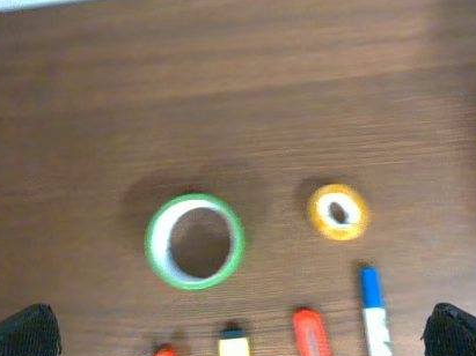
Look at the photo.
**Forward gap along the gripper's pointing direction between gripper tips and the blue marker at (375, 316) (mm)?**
Around 201 mm

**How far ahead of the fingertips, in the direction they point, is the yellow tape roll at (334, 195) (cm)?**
Around 27.2 cm

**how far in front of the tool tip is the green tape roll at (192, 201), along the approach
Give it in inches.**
Around 9.9 in

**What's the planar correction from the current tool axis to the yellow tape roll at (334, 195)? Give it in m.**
0.090 m right, 0.103 m down

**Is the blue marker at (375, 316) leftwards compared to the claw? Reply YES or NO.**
NO

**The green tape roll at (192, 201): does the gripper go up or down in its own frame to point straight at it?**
Down

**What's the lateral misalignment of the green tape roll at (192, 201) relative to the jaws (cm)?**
5.1 cm left

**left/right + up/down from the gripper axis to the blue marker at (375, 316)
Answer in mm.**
126 mm right, 198 mm down

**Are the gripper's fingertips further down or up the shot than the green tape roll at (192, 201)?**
Down

